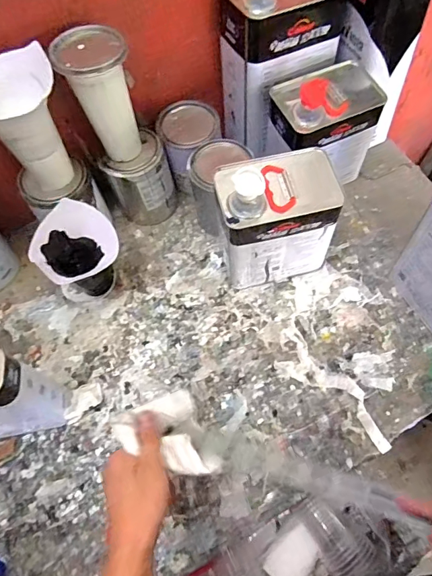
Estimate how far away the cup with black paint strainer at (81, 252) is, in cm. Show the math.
Edges: (45, 217), (113, 286)
Real span ≈ 15.3 cm
Apparent span = √((113 − 45)² + (286 − 217)²) = 97 px
Focal length ≈ 430 px
Depth = focal length × real span / apparent span = 430 × 15.3 / 97 = 67.8 cm
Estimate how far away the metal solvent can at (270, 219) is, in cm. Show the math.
Edges: (220, 225), (343, 201)
Real span ≈ 19.0 cm
Apparent span = √((343 − 220)² + (225 − 201)²) = 125 px
Depth = focal length × real span / apparent span = 430 × 19.0 / 125 = 65.4 cm
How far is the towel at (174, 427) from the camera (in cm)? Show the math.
Edges: (167, 393), (205, 475)
Real span ≈ 9.5 cm
Apparent span = √((205 − 167)² + (475 − 393)²) = 90 px
Depth = focal length × real span / apparent span = 430 × 9.5 / 90 = 45.4 cm
